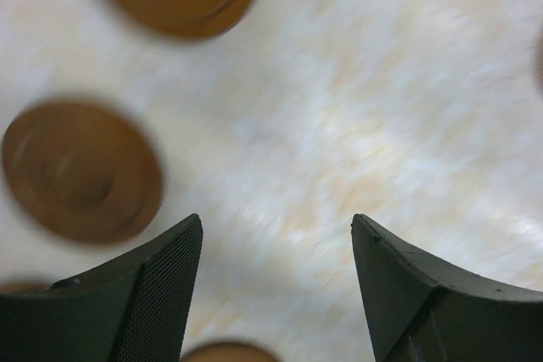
> Give me the depth of the dark brown coaster @ (81,169).
[A] 0.111 m
[B] 0.223 m
B
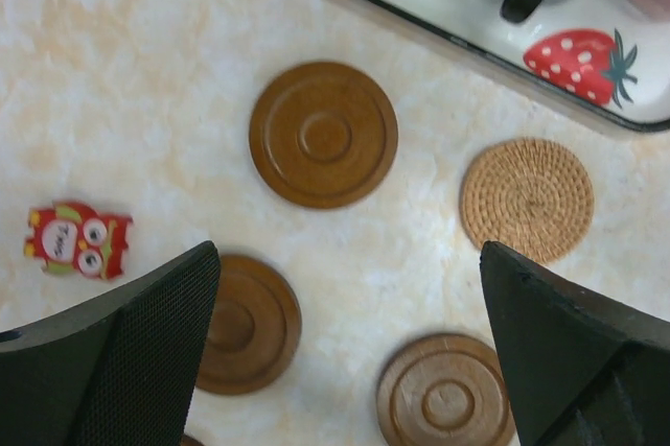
> Give me the depth of the brown coaster @ (324,121).
[A] 0.334 m
[B] 0.234 m
A
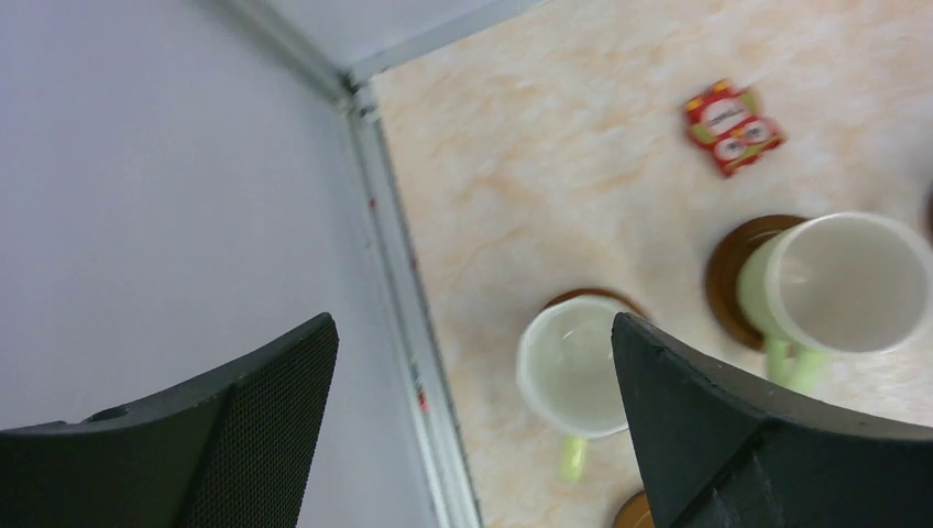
> Give me the depth of the light yellow-green cup @ (834,279).
[A] 0.459 m
[B] 0.309 m
B
